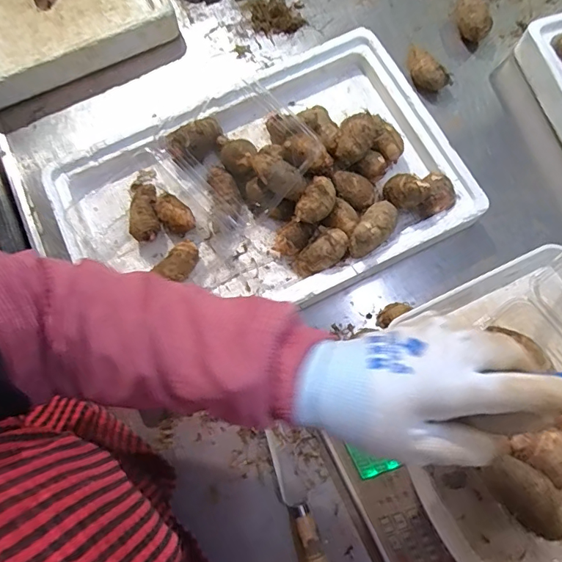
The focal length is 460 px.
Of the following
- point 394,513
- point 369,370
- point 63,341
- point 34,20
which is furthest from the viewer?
point 34,20

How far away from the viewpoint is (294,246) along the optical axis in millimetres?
534

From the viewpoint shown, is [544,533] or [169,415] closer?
[544,533]

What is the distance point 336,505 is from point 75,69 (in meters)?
0.676

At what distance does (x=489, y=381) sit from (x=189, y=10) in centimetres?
69.3

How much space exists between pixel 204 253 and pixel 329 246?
15.7 cm

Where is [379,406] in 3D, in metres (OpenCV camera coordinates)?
(0.058, 0.073, 0.267)

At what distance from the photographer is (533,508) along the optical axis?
0.321 meters

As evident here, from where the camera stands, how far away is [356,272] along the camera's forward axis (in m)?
0.519

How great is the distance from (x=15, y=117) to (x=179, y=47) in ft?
0.841

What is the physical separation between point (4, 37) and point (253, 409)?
2.404ft

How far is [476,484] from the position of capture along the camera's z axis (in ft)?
1.278

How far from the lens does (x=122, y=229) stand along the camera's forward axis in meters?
0.572

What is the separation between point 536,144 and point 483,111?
0.083 m

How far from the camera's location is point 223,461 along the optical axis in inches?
19.89

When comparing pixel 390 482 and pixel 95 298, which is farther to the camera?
pixel 390 482

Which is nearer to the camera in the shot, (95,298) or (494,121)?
(95,298)

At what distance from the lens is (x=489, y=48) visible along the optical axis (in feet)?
2.169

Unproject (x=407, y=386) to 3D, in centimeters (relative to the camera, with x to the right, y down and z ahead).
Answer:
(7.4, 6.1, 26.6)

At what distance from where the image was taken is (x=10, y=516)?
211 millimetres

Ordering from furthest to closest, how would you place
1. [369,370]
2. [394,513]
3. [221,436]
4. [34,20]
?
[34,20], [221,436], [394,513], [369,370]

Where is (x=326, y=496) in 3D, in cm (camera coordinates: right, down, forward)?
(5.0, 23.5, 50.0)

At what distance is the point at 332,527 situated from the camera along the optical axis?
49.3 centimetres
